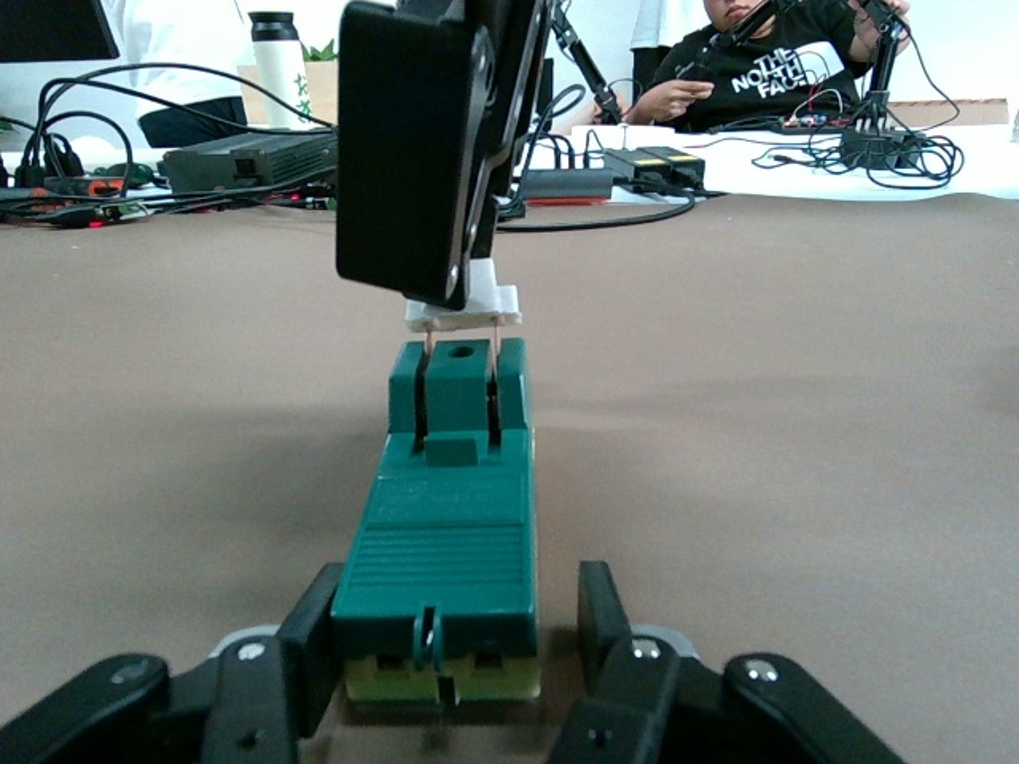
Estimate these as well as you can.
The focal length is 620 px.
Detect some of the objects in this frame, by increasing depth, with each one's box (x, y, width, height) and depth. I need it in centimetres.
dark gray box: [164, 132, 174, 62]; 65.3 cm
white water bottle: [248, 11, 64, 118]; 85.4 cm

